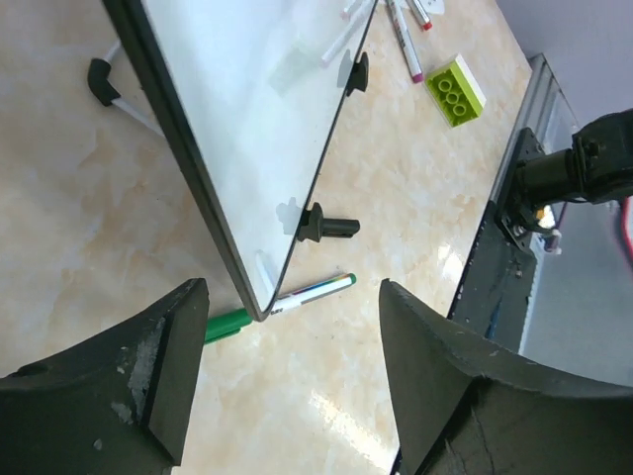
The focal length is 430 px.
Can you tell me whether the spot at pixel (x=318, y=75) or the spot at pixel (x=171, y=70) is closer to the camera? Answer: It's the spot at pixel (x=171, y=70).
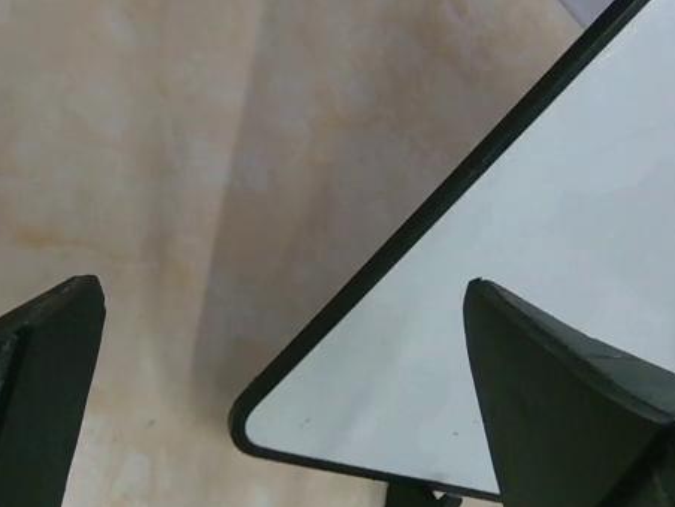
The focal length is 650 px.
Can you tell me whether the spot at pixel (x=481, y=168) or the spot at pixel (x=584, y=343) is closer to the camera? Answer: It's the spot at pixel (x=584, y=343).
